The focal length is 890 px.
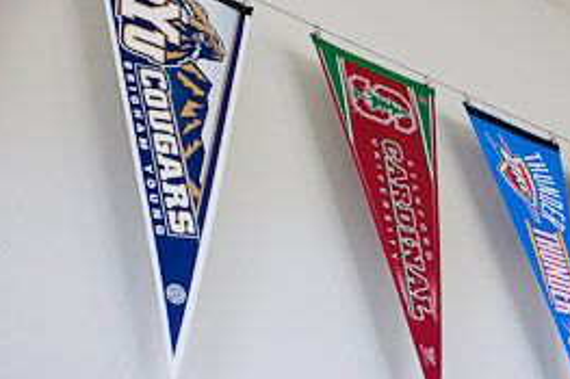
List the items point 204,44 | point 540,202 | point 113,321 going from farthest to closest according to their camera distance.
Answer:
point 540,202 > point 204,44 > point 113,321

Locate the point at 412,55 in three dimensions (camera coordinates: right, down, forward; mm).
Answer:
(365, -381, 2522)

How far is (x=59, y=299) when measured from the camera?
1.51 meters

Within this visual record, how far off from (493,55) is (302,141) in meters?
1.00

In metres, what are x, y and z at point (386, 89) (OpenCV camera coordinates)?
(0.24, -0.23, 2.10)

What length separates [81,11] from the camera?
1.89 m

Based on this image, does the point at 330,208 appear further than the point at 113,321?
Yes

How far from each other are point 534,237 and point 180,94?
96 centimetres

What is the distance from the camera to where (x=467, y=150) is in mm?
2420

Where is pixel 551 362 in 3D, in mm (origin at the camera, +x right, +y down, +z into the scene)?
(651, 424, 2121)

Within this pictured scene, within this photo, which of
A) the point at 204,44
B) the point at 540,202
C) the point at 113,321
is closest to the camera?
the point at 113,321

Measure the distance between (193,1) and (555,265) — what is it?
3.47 ft

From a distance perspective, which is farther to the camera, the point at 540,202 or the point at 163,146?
the point at 540,202

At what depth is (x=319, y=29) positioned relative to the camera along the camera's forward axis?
7.38 feet

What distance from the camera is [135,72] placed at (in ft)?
5.43

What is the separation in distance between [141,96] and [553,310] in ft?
3.52

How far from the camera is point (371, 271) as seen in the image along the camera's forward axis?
6.40ft

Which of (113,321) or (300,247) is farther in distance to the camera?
(300,247)

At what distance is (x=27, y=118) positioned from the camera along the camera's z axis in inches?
65.6

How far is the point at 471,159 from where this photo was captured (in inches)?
94.9

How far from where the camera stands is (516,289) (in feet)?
7.26

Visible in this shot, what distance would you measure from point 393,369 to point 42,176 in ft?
2.56

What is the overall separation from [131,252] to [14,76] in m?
0.40
